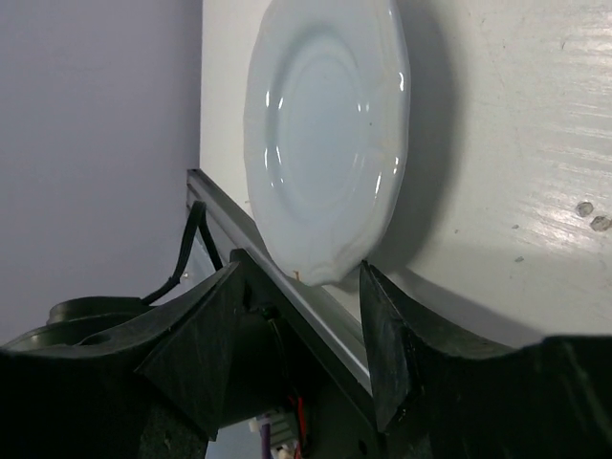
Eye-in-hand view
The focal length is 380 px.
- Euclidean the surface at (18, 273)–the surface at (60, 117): 0.183m
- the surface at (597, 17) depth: 0.088m
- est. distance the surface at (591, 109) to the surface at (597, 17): 0.021m
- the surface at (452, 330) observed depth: 0.084m
